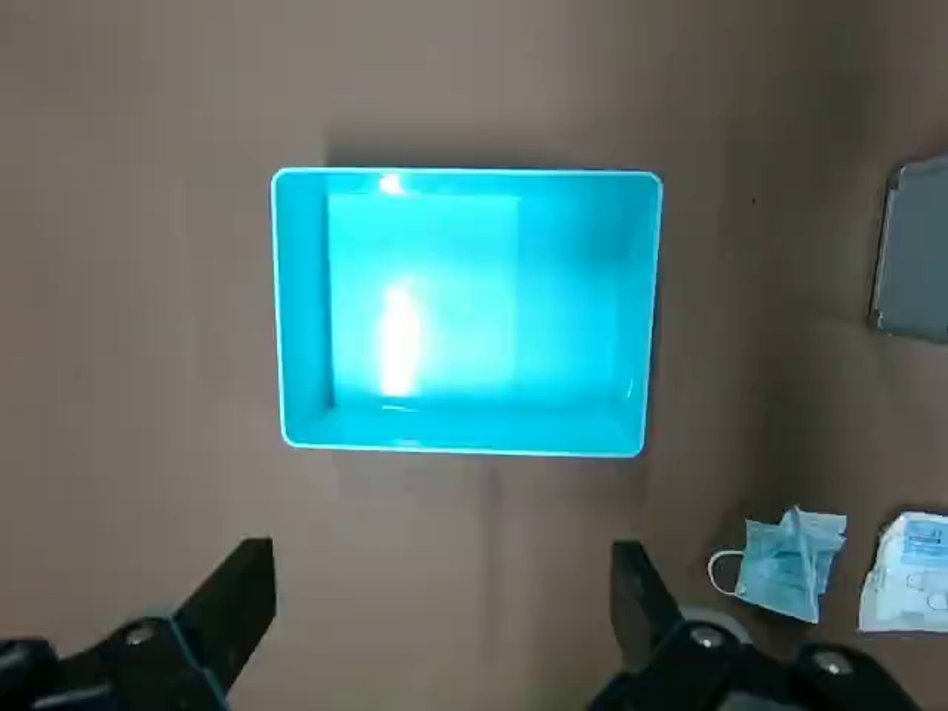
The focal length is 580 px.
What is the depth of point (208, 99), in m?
0.555
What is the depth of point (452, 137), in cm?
55.3
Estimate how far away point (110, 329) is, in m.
0.600
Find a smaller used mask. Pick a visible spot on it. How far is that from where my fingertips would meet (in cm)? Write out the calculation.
Where the fingertips would meet: pixel (446, 550), depth ≈ 15.6 cm
Smaller used mask: pixel (788, 556), depth ≈ 60.8 cm
Ahead = object depth − fingertip depth = 60.8 − 15.6 = 45.2 cm
Right of the fingertips ≈ 34.1 cm
Down from the fingertips ≈ 15.5 cm
Straight-line distance = √(ahead² + right² + down²) = √(45.2² + 34.1² + 15.5²) = 58.7 cm
